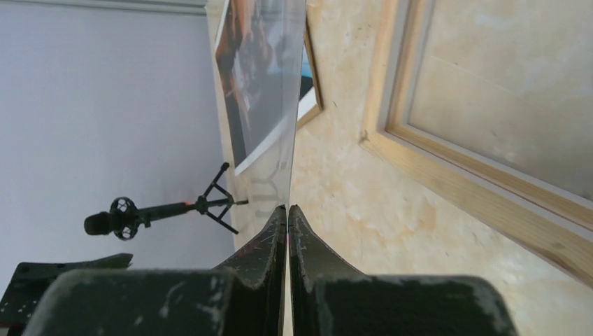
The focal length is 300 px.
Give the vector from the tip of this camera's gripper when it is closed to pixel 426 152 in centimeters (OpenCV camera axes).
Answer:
(7.1, -2.9, 0.8)

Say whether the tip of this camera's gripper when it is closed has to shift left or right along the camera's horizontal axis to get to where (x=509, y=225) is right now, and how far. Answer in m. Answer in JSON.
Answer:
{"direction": "right", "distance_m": 0.088}

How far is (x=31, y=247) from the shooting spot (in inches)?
26.86

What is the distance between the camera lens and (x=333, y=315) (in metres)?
0.030

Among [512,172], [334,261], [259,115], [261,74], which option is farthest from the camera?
[259,115]

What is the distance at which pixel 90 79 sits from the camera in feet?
2.361

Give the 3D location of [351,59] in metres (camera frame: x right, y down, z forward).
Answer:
(0.042, -0.086, 0.233)

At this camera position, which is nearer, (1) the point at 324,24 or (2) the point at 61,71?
(1) the point at 324,24

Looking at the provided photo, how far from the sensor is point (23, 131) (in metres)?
0.672

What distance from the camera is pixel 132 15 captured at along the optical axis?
2.462 ft

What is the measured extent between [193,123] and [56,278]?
541 mm

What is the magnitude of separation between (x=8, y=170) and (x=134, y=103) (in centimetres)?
30.1

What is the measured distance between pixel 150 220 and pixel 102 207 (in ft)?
0.655

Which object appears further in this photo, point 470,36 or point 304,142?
point 304,142

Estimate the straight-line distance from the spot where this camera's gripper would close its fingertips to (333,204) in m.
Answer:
0.147

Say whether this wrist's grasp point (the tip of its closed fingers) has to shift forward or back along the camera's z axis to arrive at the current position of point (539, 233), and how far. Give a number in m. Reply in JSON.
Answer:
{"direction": "back", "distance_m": 0.040}

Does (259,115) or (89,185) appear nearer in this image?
(259,115)

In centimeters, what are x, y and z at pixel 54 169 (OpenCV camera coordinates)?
(-56.5, -0.1, 69.5)

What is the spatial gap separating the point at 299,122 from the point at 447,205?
0.621 feet

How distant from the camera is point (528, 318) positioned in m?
0.136

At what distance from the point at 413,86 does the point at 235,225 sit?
64.7 centimetres

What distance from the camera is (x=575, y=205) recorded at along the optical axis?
0.365 ft

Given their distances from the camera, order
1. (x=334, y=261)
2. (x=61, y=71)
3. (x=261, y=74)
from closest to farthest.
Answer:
(x=334, y=261) < (x=261, y=74) < (x=61, y=71)

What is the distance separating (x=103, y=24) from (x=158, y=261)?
0.605 m

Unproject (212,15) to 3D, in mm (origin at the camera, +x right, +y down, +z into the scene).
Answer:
(-193, -355, 692)

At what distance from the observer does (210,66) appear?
2.717 feet

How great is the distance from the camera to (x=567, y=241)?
4.01 inches
